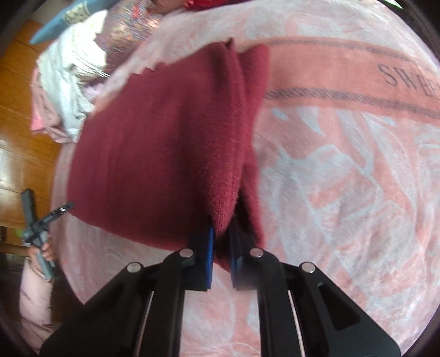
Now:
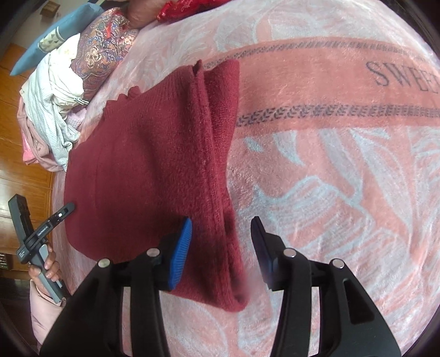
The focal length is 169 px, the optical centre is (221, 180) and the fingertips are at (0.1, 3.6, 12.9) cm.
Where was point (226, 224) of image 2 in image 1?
[250, 177]
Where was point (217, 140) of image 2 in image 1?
[247, 107]
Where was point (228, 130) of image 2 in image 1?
[258, 100]
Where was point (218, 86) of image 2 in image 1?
[250, 62]
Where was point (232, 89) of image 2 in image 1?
[263, 67]
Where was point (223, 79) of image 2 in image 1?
[255, 57]
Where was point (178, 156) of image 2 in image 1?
[207, 119]
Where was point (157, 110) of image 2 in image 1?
[187, 80]
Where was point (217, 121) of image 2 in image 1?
[248, 91]
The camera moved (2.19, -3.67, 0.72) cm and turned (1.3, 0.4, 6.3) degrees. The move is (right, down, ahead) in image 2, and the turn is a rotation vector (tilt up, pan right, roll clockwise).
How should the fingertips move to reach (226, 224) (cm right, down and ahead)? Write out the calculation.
In image 1: (250, 177)
Lens distortion: small
Without the rotation = (250, 177) rotated by (-1.3, -0.4, -6.3) degrees = (248, 178)
Parallax in y = 178 - 224 = -46 px
Pixels from centre = 178 - 180 = -2 px
Depth = (focal length × move down - pixels from centre × move ahead) / parallax = (169 × (-3.67) - (-2) × 0.72) / (-46) = (-620.23 - (-1.44)) / (-46) = -618.79 / (-46) = 13.5 cm
Right of the camera ≈ 0.4 cm
Down from the camera ≈ 3.7 cm
From the fingertips = (right, down, depth) - fingertips = (0.4, 3.7, 13.5) - (0.1, 3.6, 12.9) = (0.3, 0.1, 0.6) cm
Would the fingertips close on that exact spot? maybe
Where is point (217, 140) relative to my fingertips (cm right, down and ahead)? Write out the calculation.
In image 1: (247, 107)
Lens distortion: too large to triangulate
Depth ≈ 14.3 cm
Right of the camera = (x - centre x) × depth / focal length = (217 - 221) × 14.3 / 169 = -0.3 cm
Down from the camera = (y - centre y) × depth / focal length = (140 - 180) × 14.3 / 169 = -3.4 cm
From the fingertips = (right, down, depth) - fingertips = (-0.3, -3.4, 14.3) - (0.1, 3.6, 12.9) = (-0.4, -7.0, 1.4) cm
Would the fingertips close on that exact spot? no
